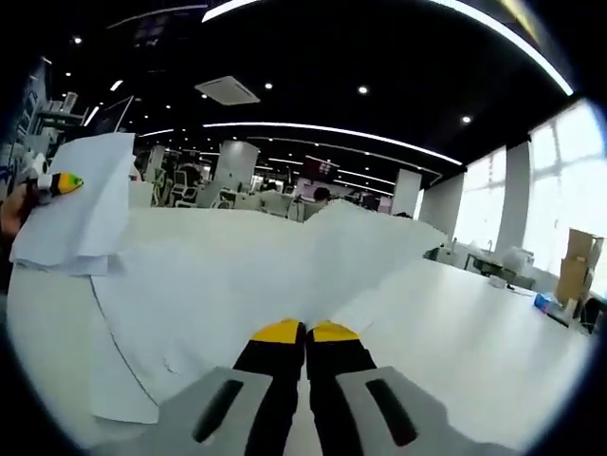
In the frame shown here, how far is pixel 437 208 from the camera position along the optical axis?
4830mm

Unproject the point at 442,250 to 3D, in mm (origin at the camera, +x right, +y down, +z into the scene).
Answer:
(2202, 305, 2624)

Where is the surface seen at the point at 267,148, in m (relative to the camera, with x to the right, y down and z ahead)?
(-1.035, -2.366, 5.348)

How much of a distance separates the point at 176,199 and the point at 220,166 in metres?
1.64

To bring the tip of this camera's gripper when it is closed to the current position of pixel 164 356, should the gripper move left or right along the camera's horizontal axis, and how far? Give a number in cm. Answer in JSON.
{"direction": "left", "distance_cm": 10.8}

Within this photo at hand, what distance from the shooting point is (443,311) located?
0.942ft

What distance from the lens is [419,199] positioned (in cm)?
633.0

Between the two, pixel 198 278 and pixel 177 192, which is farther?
pixel 177 192

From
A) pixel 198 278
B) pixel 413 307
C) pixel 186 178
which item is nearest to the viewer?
pixel 198 278

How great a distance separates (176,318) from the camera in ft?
0.45

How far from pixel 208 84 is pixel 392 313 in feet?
12.26

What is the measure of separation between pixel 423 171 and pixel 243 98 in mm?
5089

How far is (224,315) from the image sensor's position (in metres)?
0.17

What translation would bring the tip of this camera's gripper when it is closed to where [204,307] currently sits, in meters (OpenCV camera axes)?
(-0.111, 0.021, 0.044)

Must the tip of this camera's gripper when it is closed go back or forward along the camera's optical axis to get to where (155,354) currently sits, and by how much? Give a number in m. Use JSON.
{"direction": "back", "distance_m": 0.038}

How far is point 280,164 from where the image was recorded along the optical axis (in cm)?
536.4

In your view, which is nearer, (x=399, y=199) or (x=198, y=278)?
(x=198, y=278)

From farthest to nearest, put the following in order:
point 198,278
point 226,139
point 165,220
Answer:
point 226,139, point 165,220, point 198,278

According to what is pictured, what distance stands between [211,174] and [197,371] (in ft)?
19.05

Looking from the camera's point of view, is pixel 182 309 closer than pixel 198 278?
Yes

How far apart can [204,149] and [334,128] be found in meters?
3.61

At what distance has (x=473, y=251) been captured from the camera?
6.481 ft

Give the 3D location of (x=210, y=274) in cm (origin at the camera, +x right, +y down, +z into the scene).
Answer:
(-12.8, 5.9, 24.8)

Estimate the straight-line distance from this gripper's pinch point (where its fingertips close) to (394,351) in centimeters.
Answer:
11.5

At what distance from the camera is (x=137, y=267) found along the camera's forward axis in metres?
0.19

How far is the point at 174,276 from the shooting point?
207 mm

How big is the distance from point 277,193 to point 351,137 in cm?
246.6
